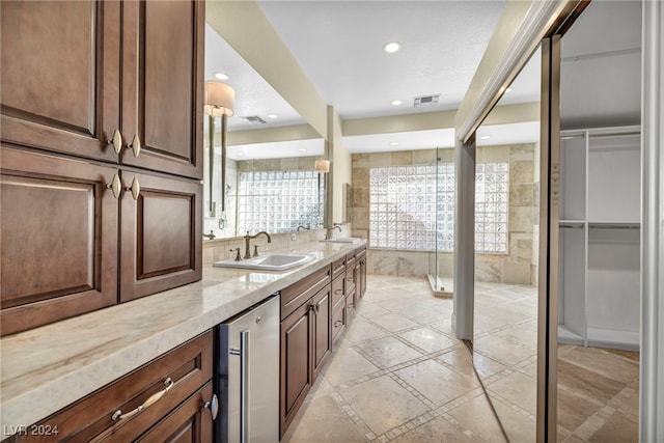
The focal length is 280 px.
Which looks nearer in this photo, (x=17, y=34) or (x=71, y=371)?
(x=71, y=371)

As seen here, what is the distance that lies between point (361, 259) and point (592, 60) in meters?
2.99

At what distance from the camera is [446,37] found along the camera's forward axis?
262 cm

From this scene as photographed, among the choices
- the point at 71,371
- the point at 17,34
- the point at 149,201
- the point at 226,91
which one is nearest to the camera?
the point at 71,371

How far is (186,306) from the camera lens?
90 cm

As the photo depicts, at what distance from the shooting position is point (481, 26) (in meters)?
2.46

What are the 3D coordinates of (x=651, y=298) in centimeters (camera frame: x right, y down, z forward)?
(73, 17, 64)

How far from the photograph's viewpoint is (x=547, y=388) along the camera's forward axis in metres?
1.25

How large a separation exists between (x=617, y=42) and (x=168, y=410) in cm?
170

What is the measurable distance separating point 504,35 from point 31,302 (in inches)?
91.4

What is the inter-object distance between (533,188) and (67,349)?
6.01 ft

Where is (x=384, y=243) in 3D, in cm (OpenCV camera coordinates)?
(111, 46, 591)

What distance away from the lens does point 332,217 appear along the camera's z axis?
13.8ft

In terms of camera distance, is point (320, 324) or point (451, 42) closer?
point (320, 324)

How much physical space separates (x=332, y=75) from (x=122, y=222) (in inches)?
121

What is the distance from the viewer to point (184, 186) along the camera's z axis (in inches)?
45.3

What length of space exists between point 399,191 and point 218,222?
454 cm

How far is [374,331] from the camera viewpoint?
9.82 feet

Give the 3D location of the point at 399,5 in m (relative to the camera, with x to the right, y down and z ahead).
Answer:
(0.54, -1.72, 2.22)

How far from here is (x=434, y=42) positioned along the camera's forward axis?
269 cm

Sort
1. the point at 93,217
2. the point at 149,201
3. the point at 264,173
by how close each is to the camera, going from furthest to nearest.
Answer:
the point at 264,173
the point at 149,201
the point at 93,217

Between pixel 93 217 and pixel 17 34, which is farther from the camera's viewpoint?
pixel 93 217

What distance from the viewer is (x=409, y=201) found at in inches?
226
